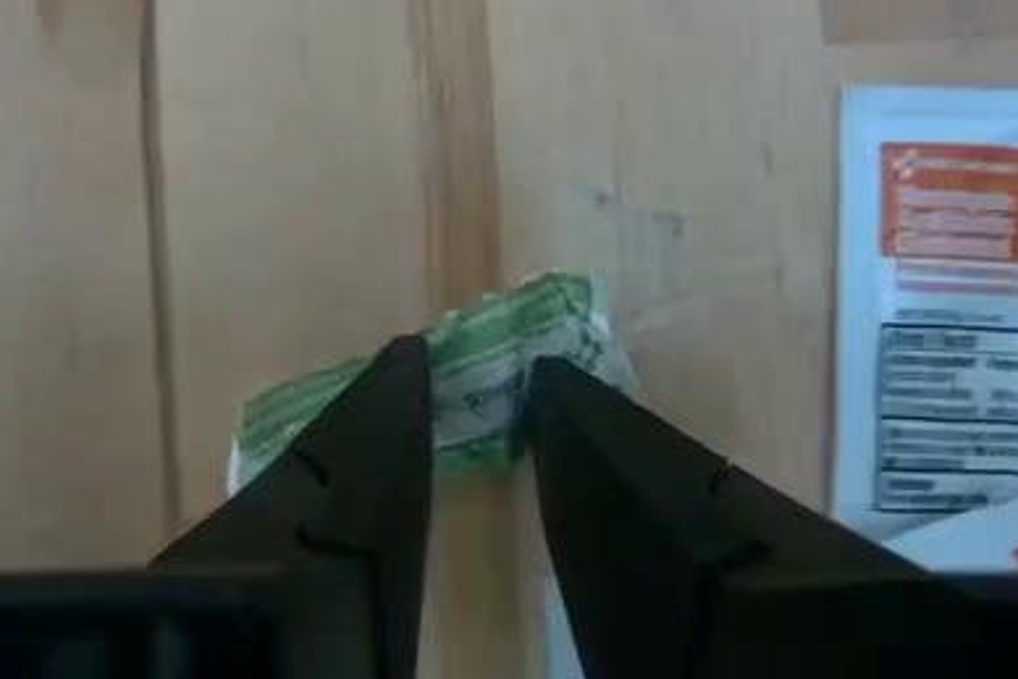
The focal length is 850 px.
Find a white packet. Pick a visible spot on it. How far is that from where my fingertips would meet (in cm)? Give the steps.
Where the fingertips would meet: pixel (485, 389), depth ≈ 11.0 cm
White packet: pixel (972, 161), depth ≈ 9.7 cm
Ahead = object depth - fingertip depth = 9.7 - 11.0 = -1.3 cm
Right of the fingertips ≈ 5.5 cm
Down from the fingertips ≈ -2.8 cm
Distance = sqrt(ahead^2 + right^2 + down^2) = sqrt((-1.3)^2 + 5.5^2 + (-2.8)^2) = 6.3 cm
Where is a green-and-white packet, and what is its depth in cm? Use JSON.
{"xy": [536, 323], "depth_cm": 9.6}
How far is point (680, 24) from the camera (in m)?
0.097
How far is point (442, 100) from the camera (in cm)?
9.8
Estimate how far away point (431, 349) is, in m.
0.096
